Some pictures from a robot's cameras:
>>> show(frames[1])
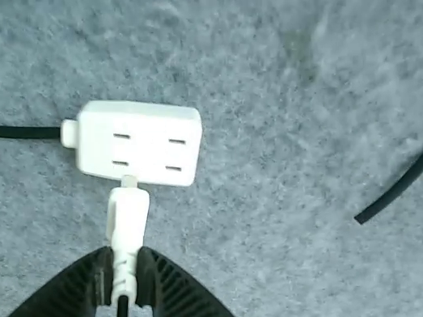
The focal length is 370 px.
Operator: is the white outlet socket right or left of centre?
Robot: left
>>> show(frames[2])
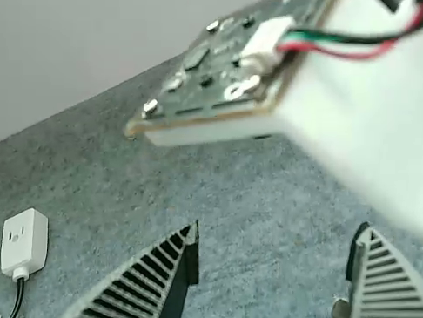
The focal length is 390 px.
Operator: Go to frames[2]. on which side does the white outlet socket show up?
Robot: left
